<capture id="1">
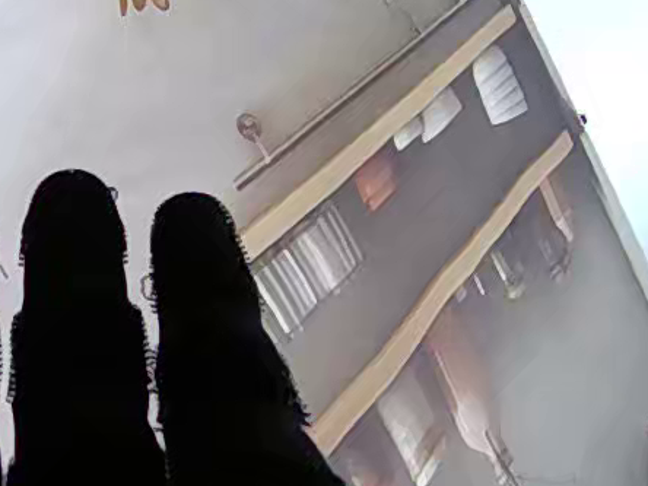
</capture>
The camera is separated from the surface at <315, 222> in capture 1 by 96.9 centimeters.
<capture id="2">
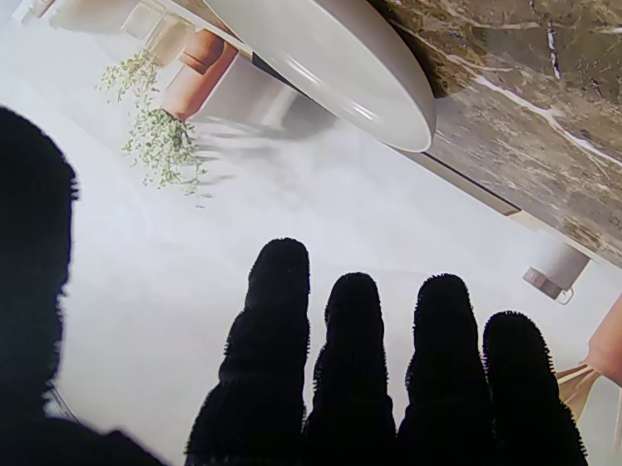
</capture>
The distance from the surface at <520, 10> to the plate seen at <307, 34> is 21.5 centimeters.
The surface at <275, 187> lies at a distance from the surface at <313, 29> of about 37.2 centimeters.
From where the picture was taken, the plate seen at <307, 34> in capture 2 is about 38.7 centimeters away.
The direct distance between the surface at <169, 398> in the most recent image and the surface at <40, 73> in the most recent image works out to 67.9 centimeters.
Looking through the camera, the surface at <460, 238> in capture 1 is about 116.3 centimeters away.
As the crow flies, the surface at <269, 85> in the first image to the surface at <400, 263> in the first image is 28.5 centimeters.
